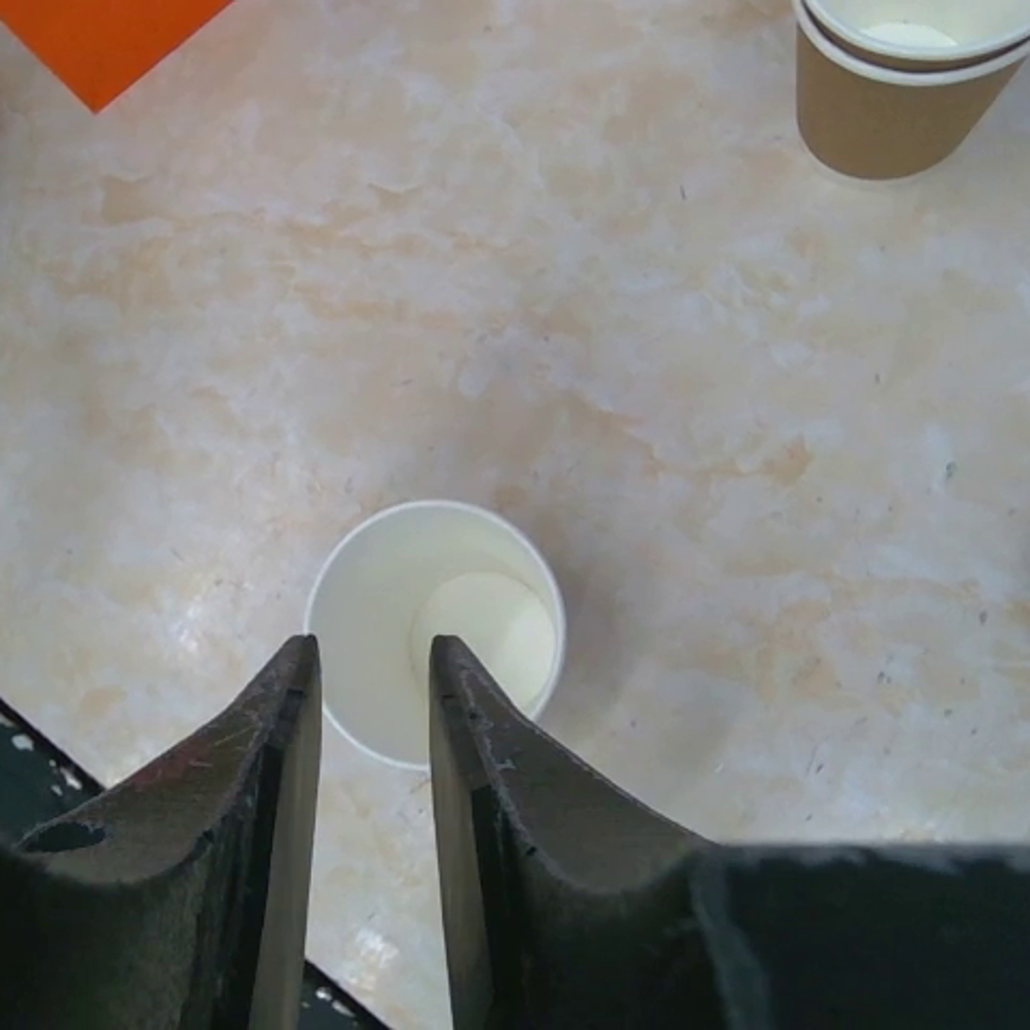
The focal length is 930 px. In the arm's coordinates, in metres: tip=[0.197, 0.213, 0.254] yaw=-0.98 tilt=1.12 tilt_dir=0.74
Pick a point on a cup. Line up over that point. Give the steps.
Cup: pixel (434, 574)
Spot straight below the gripper: (554, 706)
Gap right in the picture ≈ -0.043 m
Gap up in the picture ≈ 0.052 m
Picture right, in the arm's axes = (cos(yaw), sin(yaw)) = (cos(-0.98), sin(-0.98)) = (0.557, -0.830)
Picture up, in the arm's axes = (-sin(yaw), cos(yaw)) = (0.830, 0.557)
Move = gap right · picture right + gap up · picture up = -0.043 · (0.557, -0.830) + 0.052 · (0.830, 0.557) = (0.019, 0.065) m
Target = tip + move = (0.197, 0.213) + (0.019, 0.065) = (0.216, 0.278) m
Distance to move = √(0.019² + 0.065²) = 0.068 m
Lined up already (within 0.02 m)? 0.068 ≥ 0.02, so no
